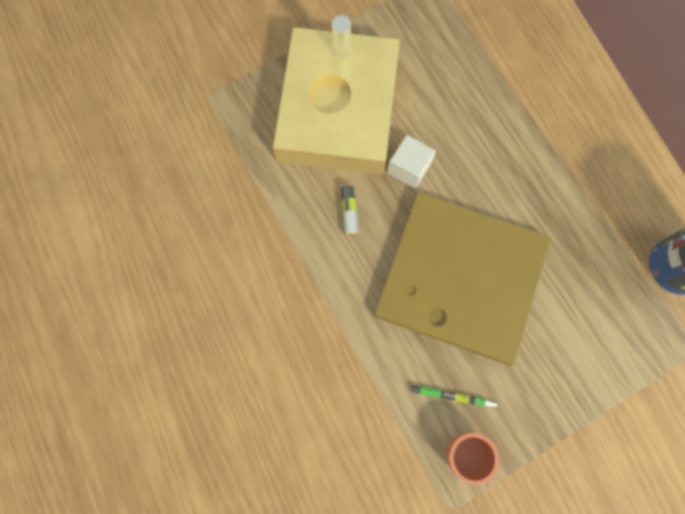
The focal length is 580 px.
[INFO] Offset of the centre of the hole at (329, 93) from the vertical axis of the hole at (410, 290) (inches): 8.4
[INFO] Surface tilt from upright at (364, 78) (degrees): 90
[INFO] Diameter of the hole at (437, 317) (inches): 0.7
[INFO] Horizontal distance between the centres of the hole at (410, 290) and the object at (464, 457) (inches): 6.3
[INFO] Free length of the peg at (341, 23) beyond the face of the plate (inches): 1.8
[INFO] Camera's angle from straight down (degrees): 13
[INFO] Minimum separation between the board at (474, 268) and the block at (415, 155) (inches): 0.3
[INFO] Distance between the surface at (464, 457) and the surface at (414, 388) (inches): 3.0
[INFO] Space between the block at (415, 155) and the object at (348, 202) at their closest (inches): 1.5
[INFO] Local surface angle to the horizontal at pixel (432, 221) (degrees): 0
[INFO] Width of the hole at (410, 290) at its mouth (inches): 0.4
